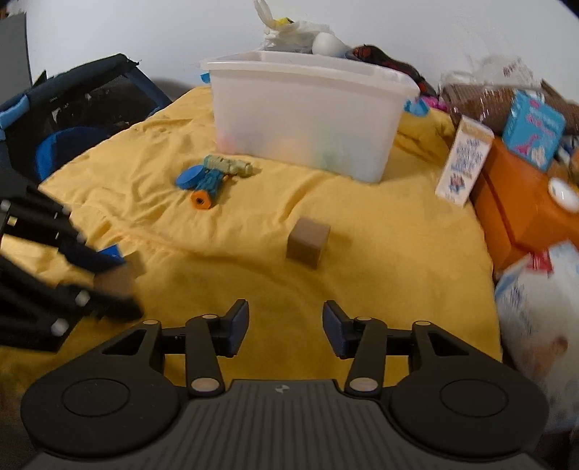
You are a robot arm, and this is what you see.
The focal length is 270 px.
<question>How far from the camera would you say the milk carton near (464, 160) is?</question>
<answer>280mm</answer>
<question>From this vantage point, how far off is the translucent white bin near (308, 116)?</question>
<answer>281mm</answer>
<question>Of the point at (460, 173) and the point at (394, 347), which lies nearer to the camera?</question>
<answer>The point at (394, 347)</answer>
